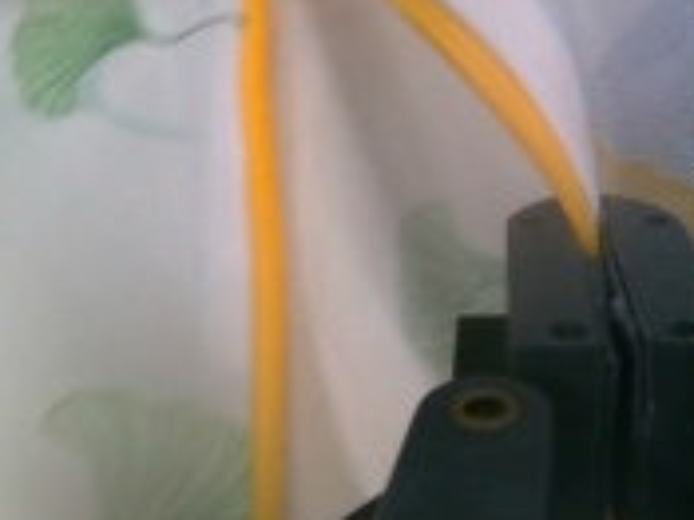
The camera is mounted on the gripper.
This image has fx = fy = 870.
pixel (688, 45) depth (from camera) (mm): 165
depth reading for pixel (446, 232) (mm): 164
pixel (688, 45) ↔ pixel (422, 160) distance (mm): 59
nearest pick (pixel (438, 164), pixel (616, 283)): pixel (616, 283)
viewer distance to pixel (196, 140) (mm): 190
